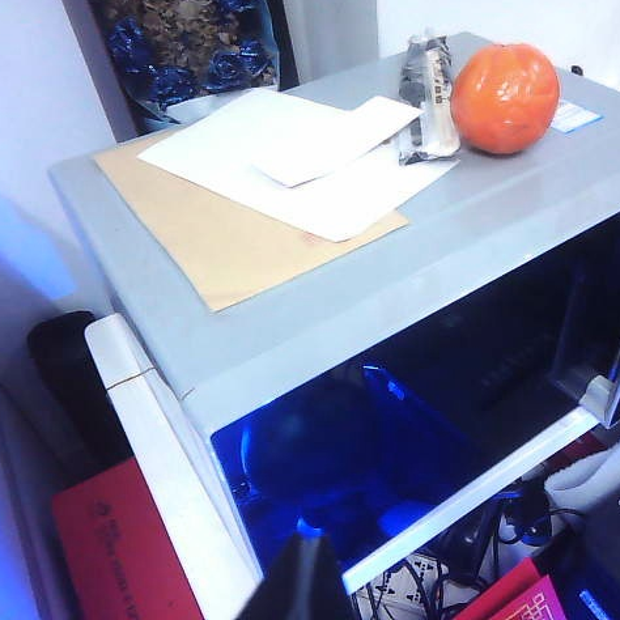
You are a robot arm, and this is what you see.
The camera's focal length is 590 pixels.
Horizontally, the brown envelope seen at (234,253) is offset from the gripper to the left.
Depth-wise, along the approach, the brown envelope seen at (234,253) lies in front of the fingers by 284 millimeters.
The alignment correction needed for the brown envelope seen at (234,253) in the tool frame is 78 millimeters left and 74 millimeters down.
